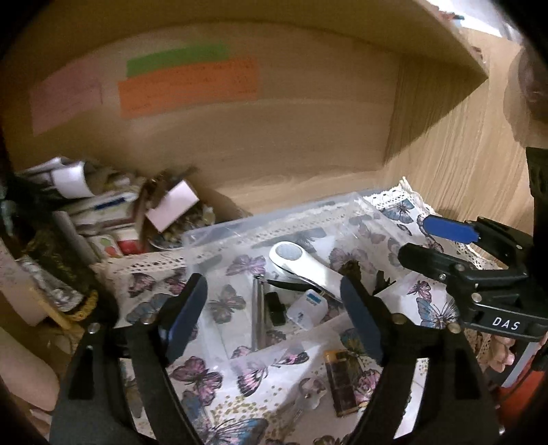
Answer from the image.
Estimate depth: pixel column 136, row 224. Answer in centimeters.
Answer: 21.7cm.
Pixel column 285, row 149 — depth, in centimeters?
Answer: 35.0cm.
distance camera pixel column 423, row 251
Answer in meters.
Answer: 0.113m.
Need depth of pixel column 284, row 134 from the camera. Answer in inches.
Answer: 13.1in.
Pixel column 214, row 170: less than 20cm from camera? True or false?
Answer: False.
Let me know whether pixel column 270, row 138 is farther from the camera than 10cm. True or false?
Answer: True.
